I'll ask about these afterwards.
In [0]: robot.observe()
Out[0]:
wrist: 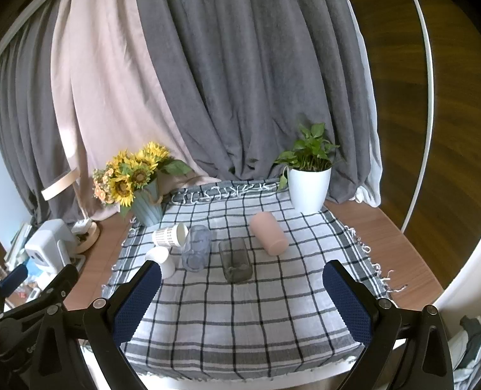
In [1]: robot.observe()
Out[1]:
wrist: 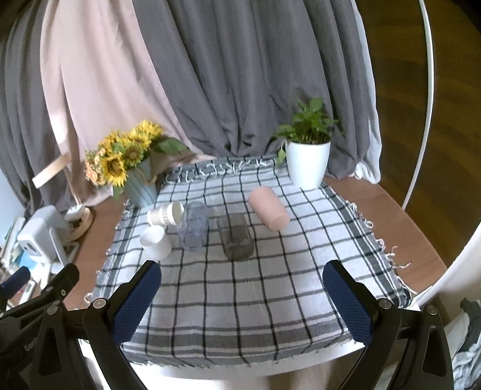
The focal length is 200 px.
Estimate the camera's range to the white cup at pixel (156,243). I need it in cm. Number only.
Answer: 39.2
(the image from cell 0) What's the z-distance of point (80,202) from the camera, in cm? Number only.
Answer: 64.5
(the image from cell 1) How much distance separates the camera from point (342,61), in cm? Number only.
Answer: 39.7
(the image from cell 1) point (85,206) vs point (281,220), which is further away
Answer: point (85,206)
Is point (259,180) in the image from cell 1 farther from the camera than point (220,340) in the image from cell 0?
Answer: yes
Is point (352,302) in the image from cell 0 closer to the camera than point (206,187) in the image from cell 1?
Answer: yes
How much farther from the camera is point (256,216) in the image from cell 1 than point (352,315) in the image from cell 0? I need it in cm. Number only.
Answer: 45.3
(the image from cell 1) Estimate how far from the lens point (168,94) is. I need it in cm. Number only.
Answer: 59.5
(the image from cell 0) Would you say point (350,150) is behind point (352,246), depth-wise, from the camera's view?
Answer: yes
